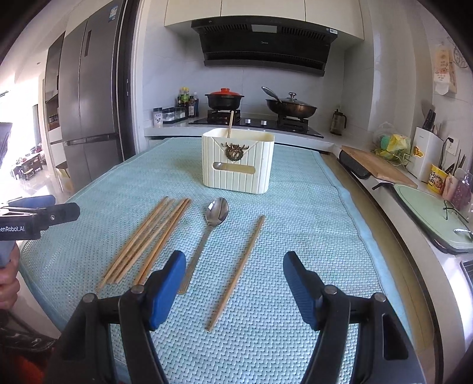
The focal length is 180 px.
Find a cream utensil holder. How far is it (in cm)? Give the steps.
Pixel: (237, 163)
Edges: (202, 155), (271, 164)
Span in pixels = √((271 - 202)² + (164 - 155)²) = 70 px
True span ≈ 15.3 cm
Distance = focal length · true span / span in pixels = 180 · 15.3 / 70 = 39.3 cm
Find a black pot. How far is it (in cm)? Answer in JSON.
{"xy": [224, 100], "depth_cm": 95.0}
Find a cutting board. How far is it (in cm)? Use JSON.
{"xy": [377, 165], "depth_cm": 45.5}
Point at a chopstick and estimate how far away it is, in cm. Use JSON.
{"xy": [244, 260], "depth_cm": 24.8}
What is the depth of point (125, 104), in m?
0.743
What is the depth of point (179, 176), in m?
0.477
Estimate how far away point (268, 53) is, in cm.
88.7
